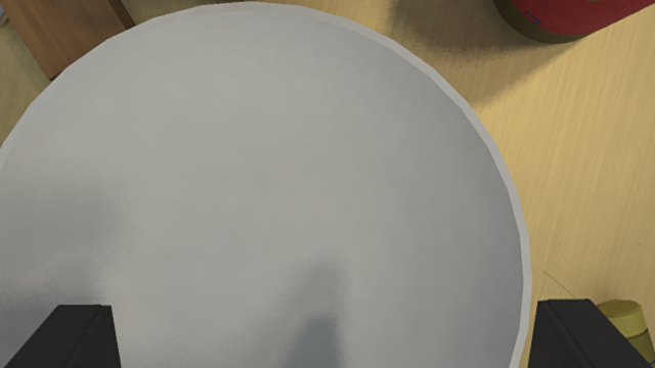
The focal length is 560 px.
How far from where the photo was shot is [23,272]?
0.651 ft

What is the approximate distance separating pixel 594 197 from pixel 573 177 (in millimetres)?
13

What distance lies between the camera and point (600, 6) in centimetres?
18.1

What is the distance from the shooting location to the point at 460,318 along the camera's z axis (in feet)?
0.69

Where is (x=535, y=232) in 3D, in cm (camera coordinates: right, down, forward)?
(8.6, 2.0, 23.2)

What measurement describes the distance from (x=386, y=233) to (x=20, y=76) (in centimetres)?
16.0

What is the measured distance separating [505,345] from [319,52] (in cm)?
12.2

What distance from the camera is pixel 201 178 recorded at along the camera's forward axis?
0.22m

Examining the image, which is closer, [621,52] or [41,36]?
[41,36]

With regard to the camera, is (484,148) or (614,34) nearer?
(484,148)

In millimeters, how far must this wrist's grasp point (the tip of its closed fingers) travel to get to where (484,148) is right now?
106

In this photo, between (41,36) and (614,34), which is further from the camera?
(614,34)

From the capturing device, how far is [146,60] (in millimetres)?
195

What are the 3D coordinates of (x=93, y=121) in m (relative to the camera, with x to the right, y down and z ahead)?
(-0.084, -0.023, 0.200)

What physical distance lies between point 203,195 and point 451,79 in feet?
0.36

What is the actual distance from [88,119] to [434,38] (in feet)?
0.45

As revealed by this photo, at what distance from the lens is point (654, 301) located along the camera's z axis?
0.769 ft

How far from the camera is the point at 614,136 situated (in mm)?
232

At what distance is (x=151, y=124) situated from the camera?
0.693 feet

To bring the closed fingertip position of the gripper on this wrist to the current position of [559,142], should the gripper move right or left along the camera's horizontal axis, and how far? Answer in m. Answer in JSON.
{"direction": "right", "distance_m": 0.096}

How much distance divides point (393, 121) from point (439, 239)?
0.160ft

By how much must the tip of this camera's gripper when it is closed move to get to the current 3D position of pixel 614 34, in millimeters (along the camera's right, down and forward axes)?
(119, -95, 120)

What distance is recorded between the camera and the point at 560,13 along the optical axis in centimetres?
19.7

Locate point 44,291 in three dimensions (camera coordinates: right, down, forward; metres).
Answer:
(-0.103, 0.039, 0.204)
